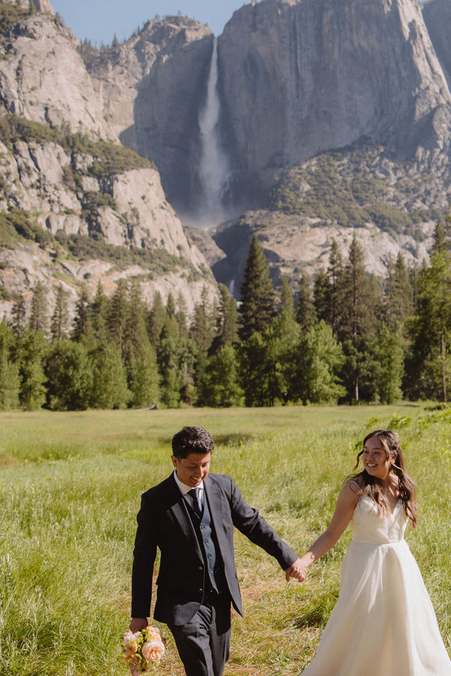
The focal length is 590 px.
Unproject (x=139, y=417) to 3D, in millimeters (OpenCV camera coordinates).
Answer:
(-6765, 6432, 47512)

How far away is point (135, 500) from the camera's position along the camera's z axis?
36.9ft

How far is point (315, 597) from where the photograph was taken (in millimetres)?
6672

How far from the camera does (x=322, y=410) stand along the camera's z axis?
46428mm

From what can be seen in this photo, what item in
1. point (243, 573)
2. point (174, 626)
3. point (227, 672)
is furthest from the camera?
point (243, 573)

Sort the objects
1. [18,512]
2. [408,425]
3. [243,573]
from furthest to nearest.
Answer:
[408,425] → [18,512] → [243,573]

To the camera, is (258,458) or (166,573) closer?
(166,573)

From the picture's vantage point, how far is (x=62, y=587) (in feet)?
21.5

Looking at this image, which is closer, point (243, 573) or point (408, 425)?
point (243, 573)

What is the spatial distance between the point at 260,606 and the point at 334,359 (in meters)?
60.2

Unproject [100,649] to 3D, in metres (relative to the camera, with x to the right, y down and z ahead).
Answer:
(-1.13, 2.85, 5.37)

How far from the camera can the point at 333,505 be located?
10862mm

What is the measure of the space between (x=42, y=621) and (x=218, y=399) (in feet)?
214

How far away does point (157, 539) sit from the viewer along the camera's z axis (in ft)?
13.2

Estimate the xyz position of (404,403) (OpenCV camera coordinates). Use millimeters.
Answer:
(17981, 6630, 57686)

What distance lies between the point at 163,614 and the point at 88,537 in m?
5.22

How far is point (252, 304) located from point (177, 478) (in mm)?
74462

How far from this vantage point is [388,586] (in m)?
4.26

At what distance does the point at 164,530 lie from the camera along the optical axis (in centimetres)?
402

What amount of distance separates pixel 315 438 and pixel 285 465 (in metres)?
6.18

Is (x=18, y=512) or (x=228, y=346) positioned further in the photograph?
(x=228, y=346)

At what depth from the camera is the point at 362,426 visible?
25.7 meters

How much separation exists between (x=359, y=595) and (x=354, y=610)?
0.42 feet
